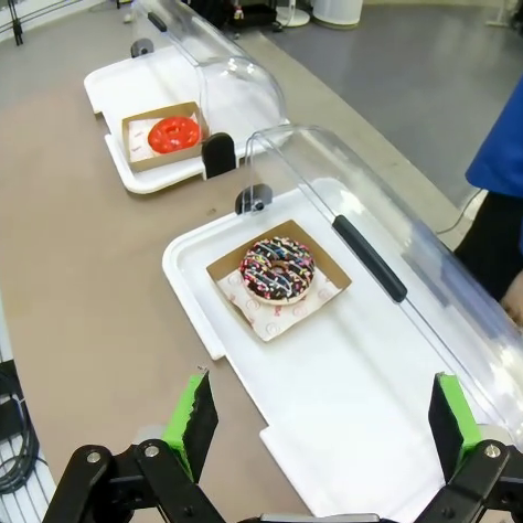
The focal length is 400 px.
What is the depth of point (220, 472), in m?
0.40
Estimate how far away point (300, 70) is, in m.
2.38
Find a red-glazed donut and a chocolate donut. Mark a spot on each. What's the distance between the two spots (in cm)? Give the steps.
Red-glazed donut: pixel (177, 132), depth ≈ 61.8 cm
Chocolate donut: pixel (277, 267), depth ≈ 50.1 cm
Gap in the image plane ≈ 29.3 cm
Depth gap = 61.8 - 50.1 = 11.7 cm
Distance = √(gap in the image plane² + depth gap²) = √(29.3² + 11.7²) = 31.5 cm
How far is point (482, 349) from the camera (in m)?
0.32
